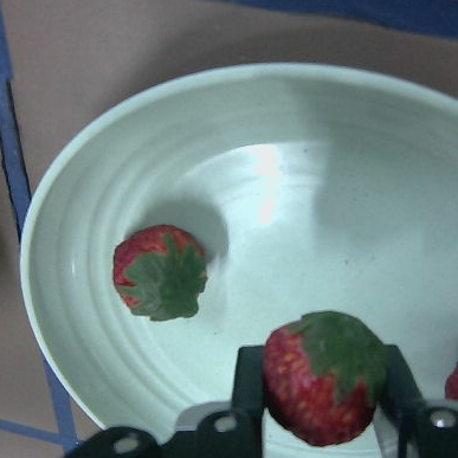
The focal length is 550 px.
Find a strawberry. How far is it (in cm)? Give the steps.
Location: (324, 361)
Opposite edges: (324, 311), (324, 445)
Apparent span = 445 - 311 = 134 px
True span ~ 3.2 cm
Depth = focal length * true span / apparent span = 550 * 3.2 / 134 = 13.1 cm
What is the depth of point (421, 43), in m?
0.143
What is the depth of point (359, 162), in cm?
15.8
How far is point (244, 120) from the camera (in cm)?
15.2
